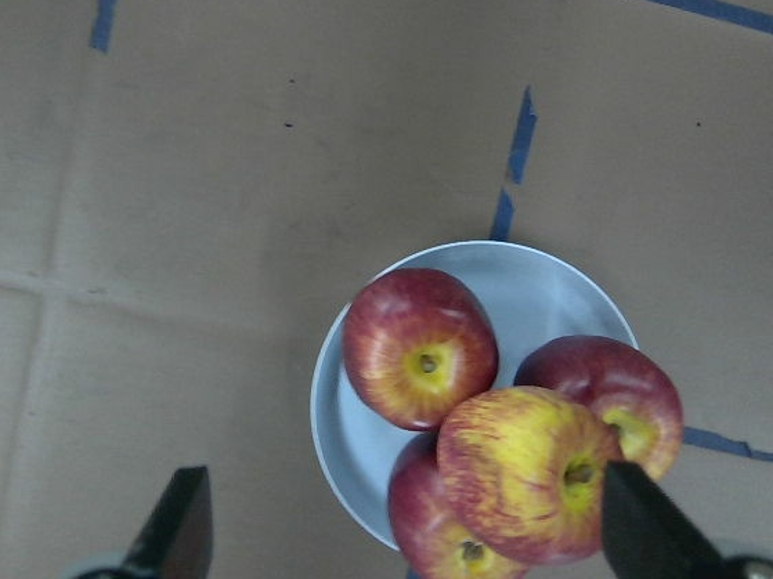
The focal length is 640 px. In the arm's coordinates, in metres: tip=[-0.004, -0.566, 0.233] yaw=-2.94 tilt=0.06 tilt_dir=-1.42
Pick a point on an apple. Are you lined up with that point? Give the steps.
Apple: pixel (422, 351)
Going straight down, the gripper lands at: (383, 368)
Offset right in the picture ≈ 0.018 m
Offset up in the picture ≈ 0.008 m
Picture right, in the arm's axes = (cos(yaw), sin(yaw)) = (cos(-2.94), sin(-2.94)) = (-0.980, -0.200)
Picture up, in the arm's axes = (-sin(yaw), cos(yaw)) = (0.200, -0.980)
Move = offset right * picture right + offset up * picture up = 0.018 * (-0.980, -0.200) + 0.008 * (0.200, -0.980) = (-0.016, -0.011) m
Goal = tip + move = (-0.004, -0.566) + (-0.016, -0.011) = (-0.020, -0.577) m
Distance to move = sqrt((-0.016)^2 + (-0.011)^2) = 0.019 m
Lined up (within 0.02 m)? 0.019 < 0.02, so yes
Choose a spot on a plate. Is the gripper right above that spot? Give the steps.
Plate: pixel (535, 296)
Going straight down, the gripper lands at: (383, 368)
Offset right in the picture ≈ 0.087 m
Offset up in the picture ≈ 0.024 m
Picture right, in the arm's axes = (cos(yaw), sin(yaw)) = (cos(-2.94), sin(-2.94)) = (-0.980, -0.200)
Picture up, in the arm's axes = (-sin(yaw), cos(yaw)) = (0.200, -0.980)
Move = offset right * picture right + offset up * picture up = 0.087 * (-0.980, -0.200) + 0.024 * (0.200, -0.980) = (-0.080, -0.041) m
Goal = tip + move = (-0.004, -0.566) + (-0.080, -0.041) = (-0.084, -0.607) m
Distance to move = sqrt((-0.080)^2 + (-0.041)^2) = 0.090 m
Lined up (within 0.02 m)? 0.090 >= 0.02, so no
